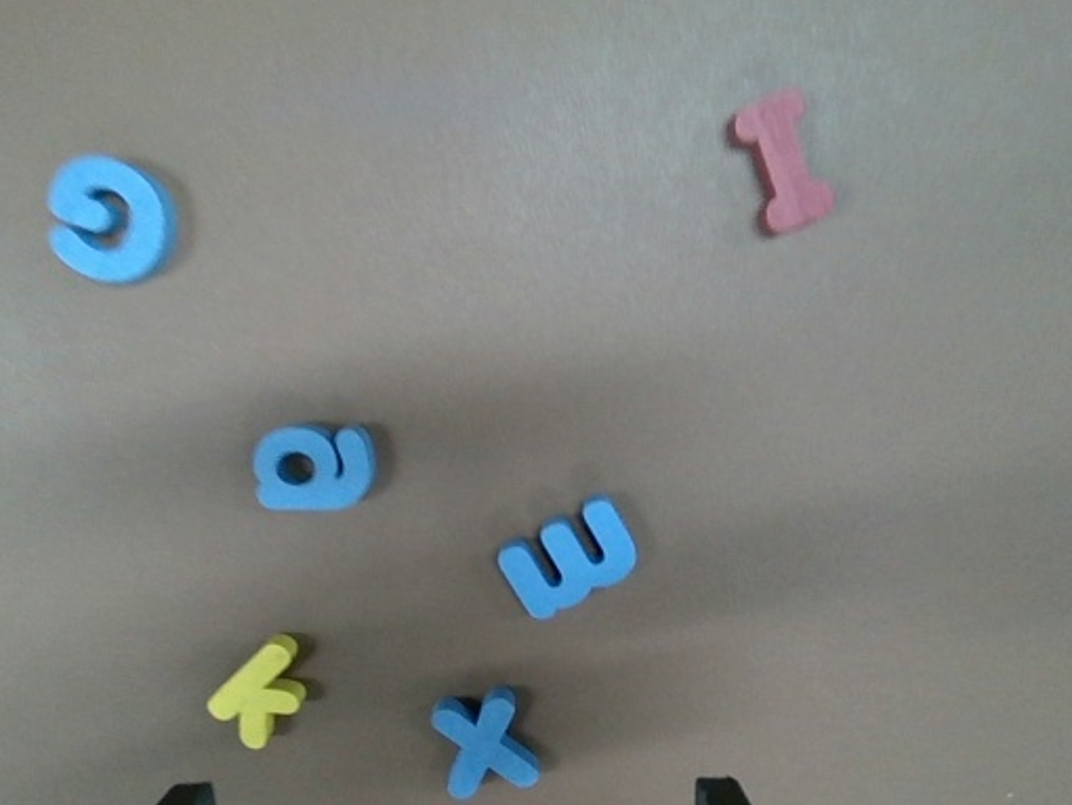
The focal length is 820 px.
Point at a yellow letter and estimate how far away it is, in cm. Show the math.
Location: (259, 690)
Endpoints: (242, 667), (287, 711)
Span in pixels = sqrt((287 - 242)^2 + (711 - 667)^2) = 63 px
True span ≈ 2.0 cm
Depth = focal length * true span / span in pixels = 820 * 2.0 / 63 = 26.0 cm
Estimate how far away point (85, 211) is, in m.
0.214
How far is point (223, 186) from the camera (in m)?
0.218
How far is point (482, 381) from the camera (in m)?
0.228
